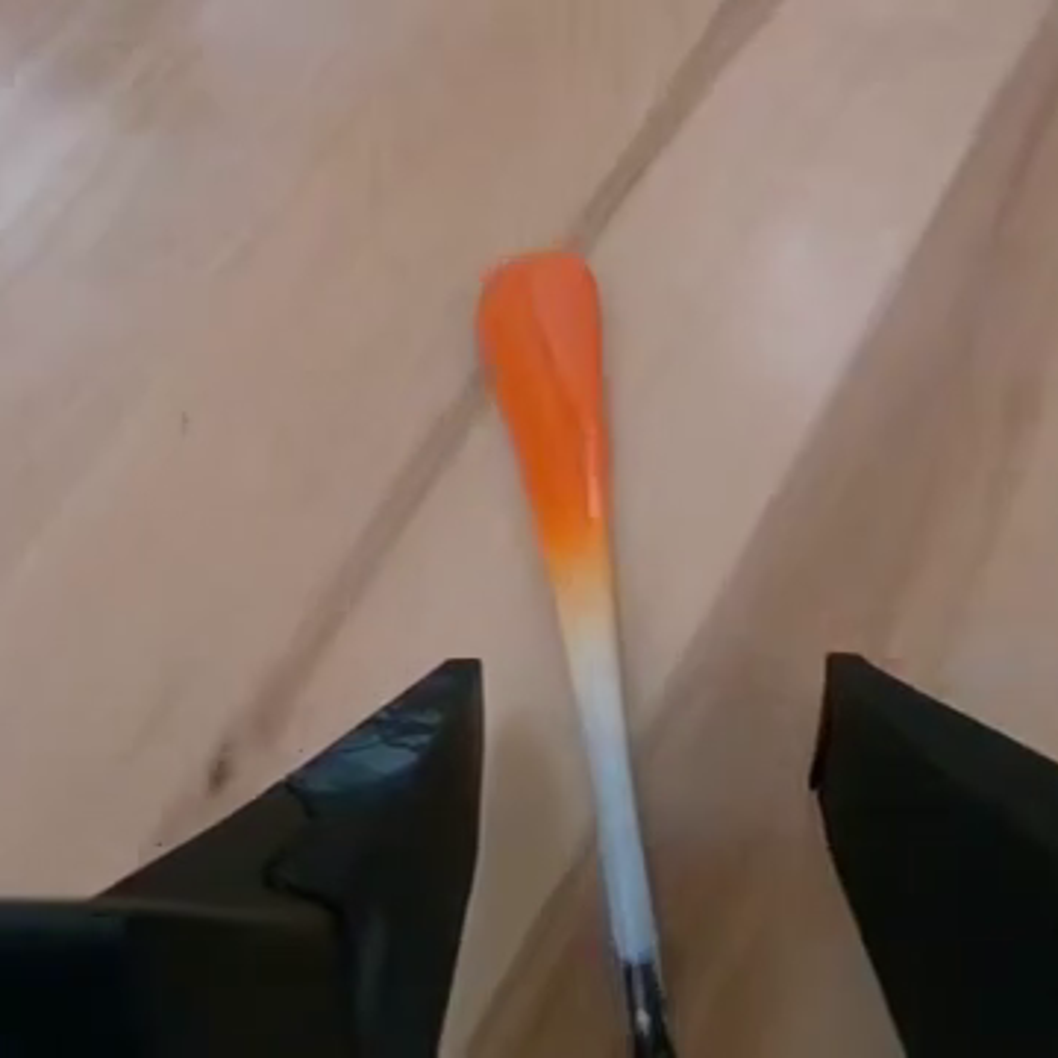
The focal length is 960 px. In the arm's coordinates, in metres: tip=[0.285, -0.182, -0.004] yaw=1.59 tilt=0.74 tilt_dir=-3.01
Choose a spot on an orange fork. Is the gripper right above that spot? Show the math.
Orange fork: pixel (568, 559)
Spot straight below the gripper: (634, 717)
Gap right in the picture ≈ -0.008 m
Gap up in the picture ≈ 0.020 m
Picture right, in the arm's axes = (cos(yaw), sin(yaw)) = (cos(1.59), sin(1.59)) = (-0.019, 1.000)
Picture up, in the arm's axes = (-sin(yaw), cos(yaw)) = (-1.000, -0.019)
Move = gap right · picture right + gap up · picture up = -0.008 · (-0.019, 1.000) + 0.020 · (-1.000, -0.019) = (-0.020, -0.008) m
Goal = tip + move = (0.285, -0.182) + (-0.020, -0.008) = (0.265, -0.190) m
Distance to move = √((-0.020)² + (-0.008)²) = 0.022 m
Lined up (within 0.02 m)? 0.022 ≥ 0.02, so no
